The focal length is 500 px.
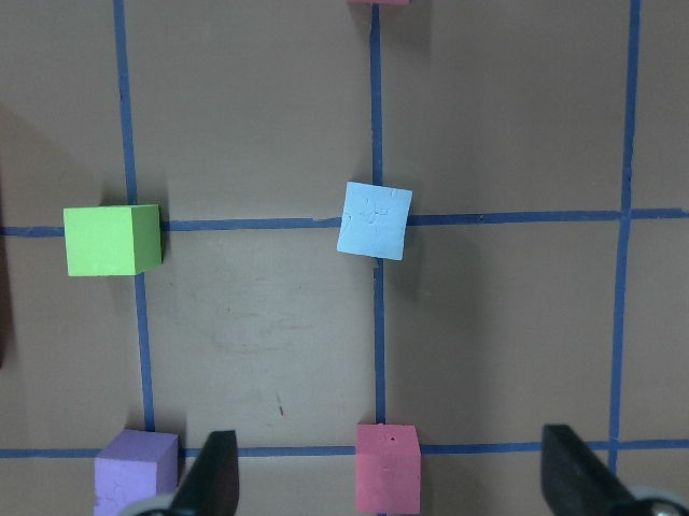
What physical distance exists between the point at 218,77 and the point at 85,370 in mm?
325

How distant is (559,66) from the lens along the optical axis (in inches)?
18.43

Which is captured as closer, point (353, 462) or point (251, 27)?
point (251, 27)

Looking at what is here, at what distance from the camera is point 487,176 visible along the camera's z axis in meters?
0.482

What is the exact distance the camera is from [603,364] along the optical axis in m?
0.504

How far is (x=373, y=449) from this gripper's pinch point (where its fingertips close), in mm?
330

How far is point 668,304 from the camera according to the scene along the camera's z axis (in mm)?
495

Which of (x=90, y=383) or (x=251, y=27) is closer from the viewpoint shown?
(x=251, y=27)

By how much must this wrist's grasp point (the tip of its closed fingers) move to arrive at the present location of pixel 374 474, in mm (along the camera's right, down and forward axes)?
(12, 141, 301)

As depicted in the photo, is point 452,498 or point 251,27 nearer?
point 251,27

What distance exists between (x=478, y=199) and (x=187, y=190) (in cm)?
28.3

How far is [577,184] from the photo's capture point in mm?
481

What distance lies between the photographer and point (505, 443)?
516 mm

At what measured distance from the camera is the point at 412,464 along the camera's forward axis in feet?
1.511

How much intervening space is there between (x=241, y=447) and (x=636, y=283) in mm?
434

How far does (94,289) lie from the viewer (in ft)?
1.648

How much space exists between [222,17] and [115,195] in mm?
198

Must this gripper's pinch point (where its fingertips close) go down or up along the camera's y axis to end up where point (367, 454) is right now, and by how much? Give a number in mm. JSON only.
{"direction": "down", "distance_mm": 123}

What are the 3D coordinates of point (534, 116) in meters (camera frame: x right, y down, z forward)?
(0.178, -0.137, 0.474)

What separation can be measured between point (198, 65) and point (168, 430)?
36.9 centimetres

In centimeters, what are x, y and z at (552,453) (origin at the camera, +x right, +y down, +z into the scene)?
(5.6, 5.3, 13.6)

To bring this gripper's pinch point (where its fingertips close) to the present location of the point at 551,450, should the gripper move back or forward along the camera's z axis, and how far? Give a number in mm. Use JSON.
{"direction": "back", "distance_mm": 23}

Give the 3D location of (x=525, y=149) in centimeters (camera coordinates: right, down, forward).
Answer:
(17.1, -10.6, 47.8)

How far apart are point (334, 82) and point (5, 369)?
445 millimetres

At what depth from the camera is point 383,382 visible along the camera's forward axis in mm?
510
